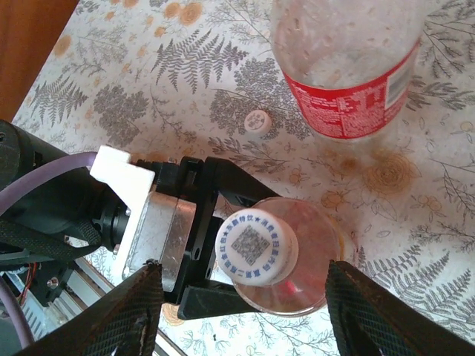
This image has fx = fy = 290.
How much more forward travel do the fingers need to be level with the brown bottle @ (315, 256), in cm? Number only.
3.5
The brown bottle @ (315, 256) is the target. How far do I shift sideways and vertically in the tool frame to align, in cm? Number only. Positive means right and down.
(3.5, 2.2)
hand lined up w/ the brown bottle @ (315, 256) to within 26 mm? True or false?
false
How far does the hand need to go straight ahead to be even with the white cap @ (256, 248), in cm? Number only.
1.5
